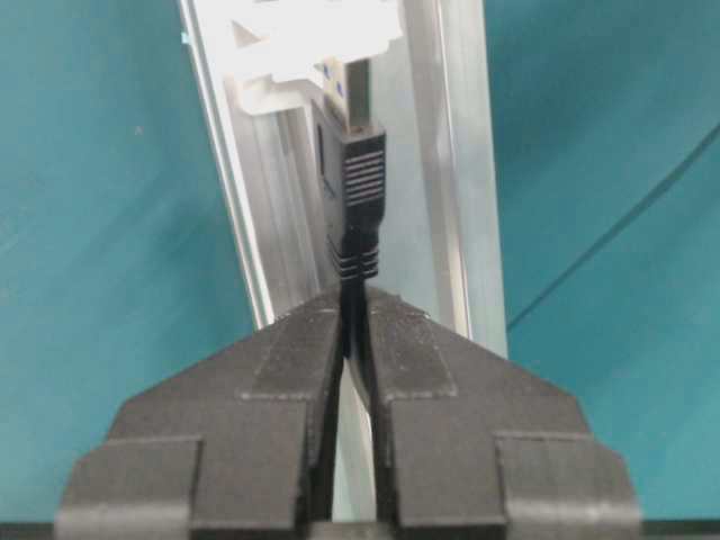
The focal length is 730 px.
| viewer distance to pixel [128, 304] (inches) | 7 |
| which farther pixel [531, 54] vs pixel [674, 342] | pixel [674, 342] |
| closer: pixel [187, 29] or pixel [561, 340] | pixel [187, 29] |
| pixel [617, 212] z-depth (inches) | 9 |
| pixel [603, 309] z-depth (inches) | 9 |
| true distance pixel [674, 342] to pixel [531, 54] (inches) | 5 |
